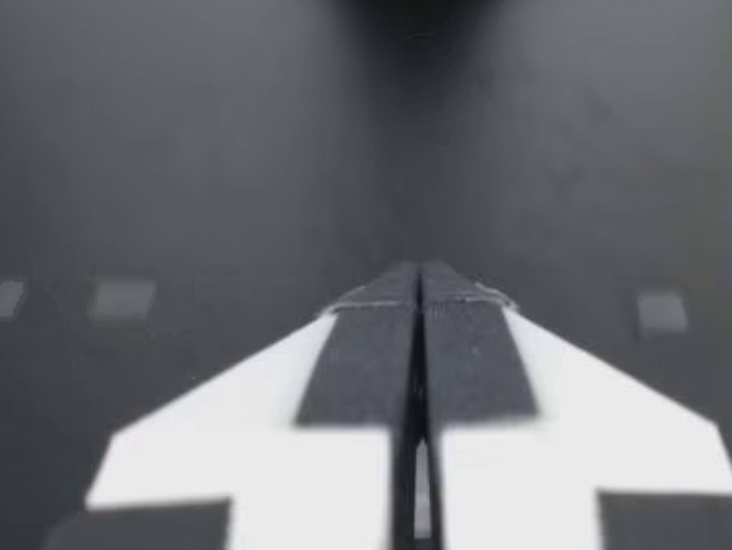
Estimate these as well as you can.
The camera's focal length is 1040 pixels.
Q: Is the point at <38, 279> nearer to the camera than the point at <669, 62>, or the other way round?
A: point at <38, 279>
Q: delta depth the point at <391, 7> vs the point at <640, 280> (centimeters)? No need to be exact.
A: 14
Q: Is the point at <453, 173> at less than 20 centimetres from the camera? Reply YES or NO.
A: NO
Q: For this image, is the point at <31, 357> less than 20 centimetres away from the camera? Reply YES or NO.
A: NO
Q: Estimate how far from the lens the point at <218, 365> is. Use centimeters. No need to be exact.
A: 39
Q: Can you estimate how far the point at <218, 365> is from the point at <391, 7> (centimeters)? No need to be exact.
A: 25
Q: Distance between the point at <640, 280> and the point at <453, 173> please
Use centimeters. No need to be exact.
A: 10
